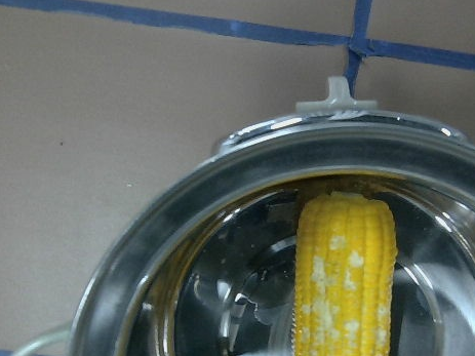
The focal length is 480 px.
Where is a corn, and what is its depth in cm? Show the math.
Location: (345, 235)
Opposite edges: (294, 331), (389, 337)
Size in the image = √((389 - 294)² + (337 - 331)²) = 95 px
Actual size ≈ 4.8 cm
Depth = focal length · actual size / size in the image = 480 · 4.8 / 95 = 24.3 cm
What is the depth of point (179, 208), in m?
0.19
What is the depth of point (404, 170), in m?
0.19
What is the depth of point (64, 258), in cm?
32.3
